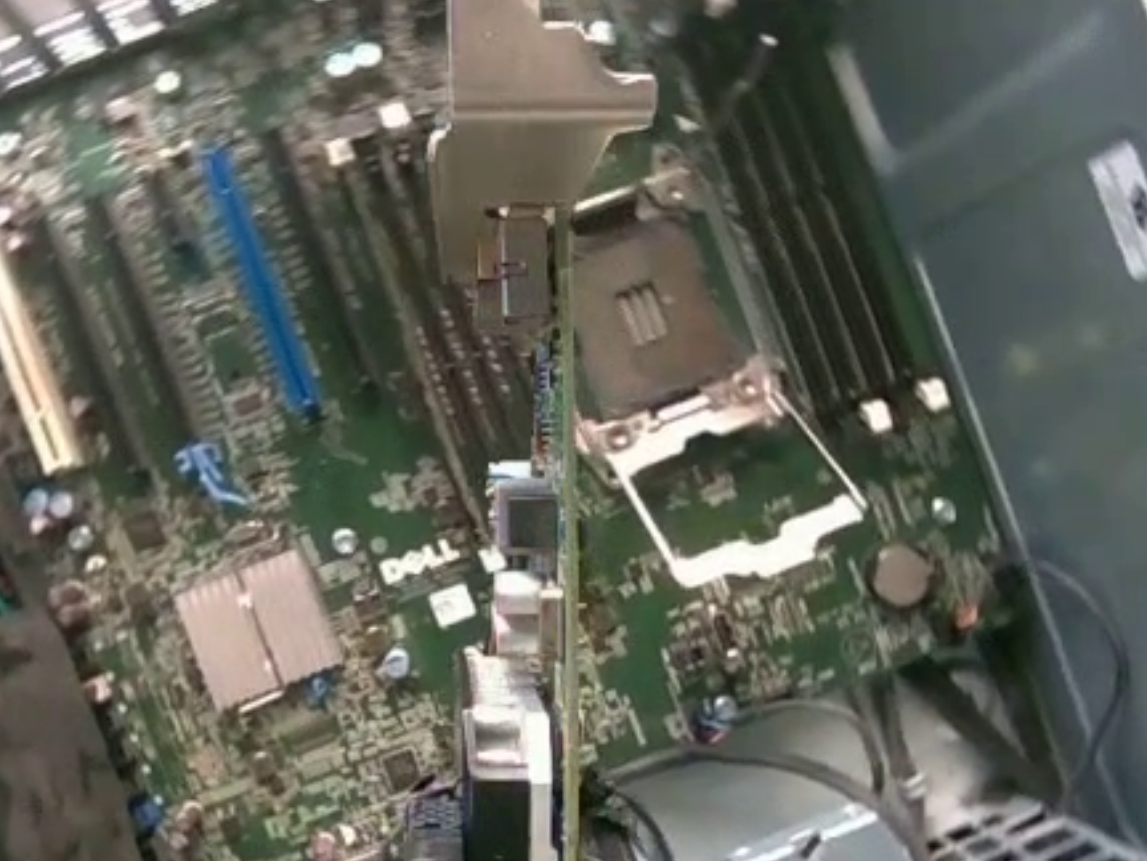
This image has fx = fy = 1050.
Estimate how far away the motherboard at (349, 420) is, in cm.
34.7
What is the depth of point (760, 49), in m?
0.350
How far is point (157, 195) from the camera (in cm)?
34.3
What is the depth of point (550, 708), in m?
0.146
